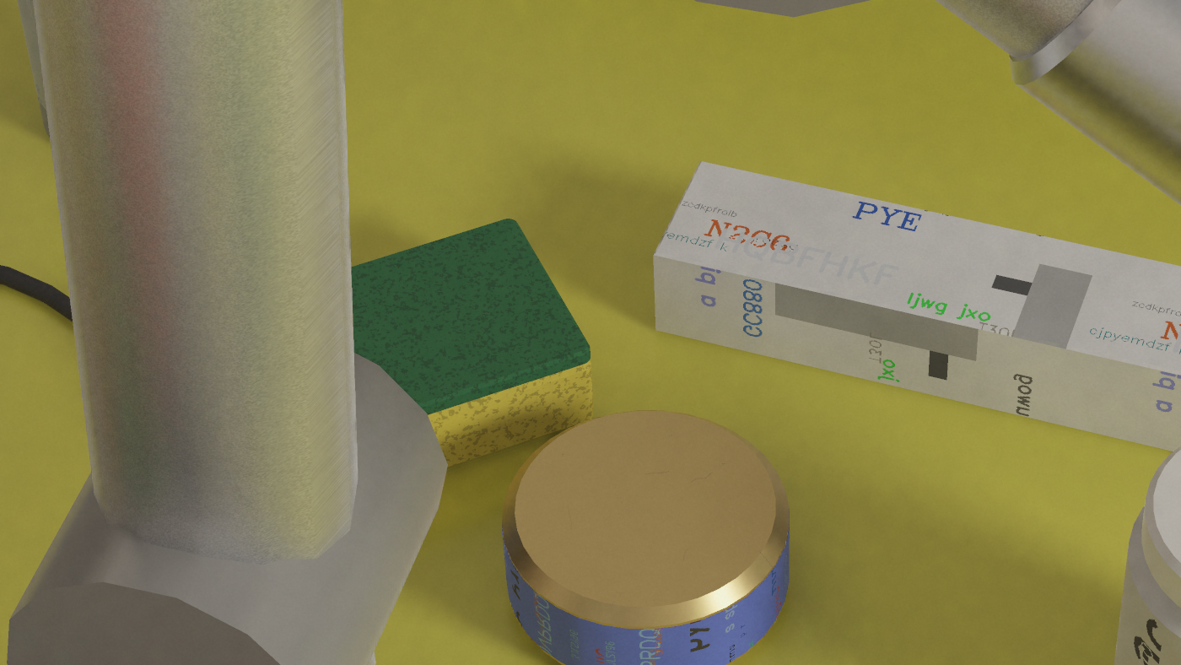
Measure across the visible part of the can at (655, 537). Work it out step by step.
Real size ≈ 8.4 cm
Edges: (503, 537), (789, 537)
Apparent size = 789 - 503 = 286 px
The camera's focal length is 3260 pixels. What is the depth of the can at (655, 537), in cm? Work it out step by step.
Depth = focal length × real size / apparent size = 3260 × 8.4 / 286 = 95.7 cm
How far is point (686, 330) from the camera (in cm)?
105.2
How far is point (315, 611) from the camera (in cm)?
74.5
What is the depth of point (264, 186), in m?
0.657
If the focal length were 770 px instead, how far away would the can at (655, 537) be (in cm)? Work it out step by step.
Depth = focal length × real size / apparent size = 770 × 8.4 / 286 = 22.6 cm
